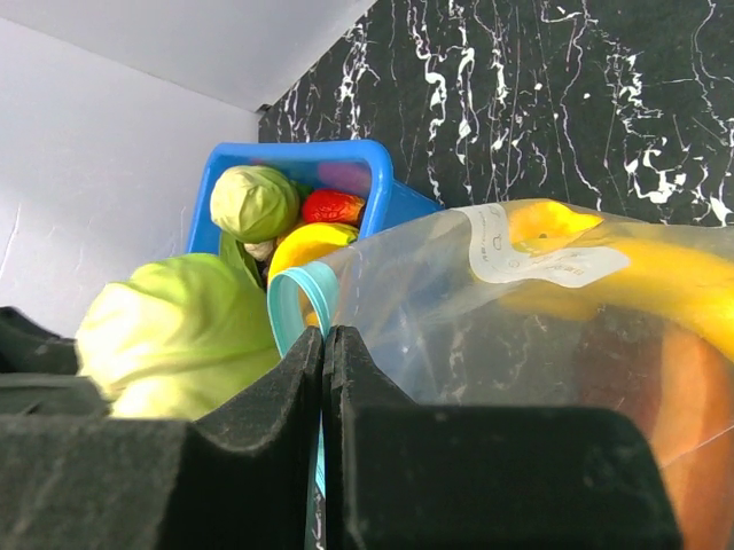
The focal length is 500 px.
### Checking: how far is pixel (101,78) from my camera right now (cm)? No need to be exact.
Roughly 72 cm from the viewpoint.

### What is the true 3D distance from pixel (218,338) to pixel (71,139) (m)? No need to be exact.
Close to 0.62 m.

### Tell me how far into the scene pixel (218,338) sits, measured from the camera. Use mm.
I'd say 211 mm.

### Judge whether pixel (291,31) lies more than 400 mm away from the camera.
Yes.

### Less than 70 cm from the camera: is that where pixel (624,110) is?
Yes.

